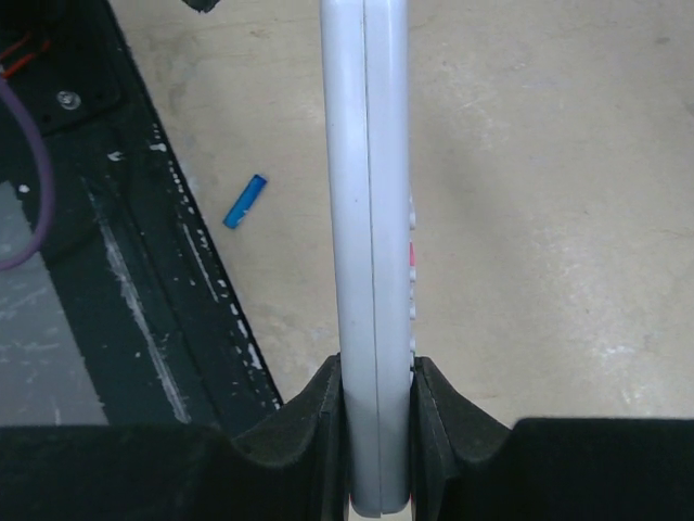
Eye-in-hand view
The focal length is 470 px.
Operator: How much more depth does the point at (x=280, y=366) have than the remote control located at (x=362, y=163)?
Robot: around 24.6 cm
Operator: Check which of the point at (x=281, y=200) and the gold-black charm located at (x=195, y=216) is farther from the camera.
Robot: gold-black charm not visible
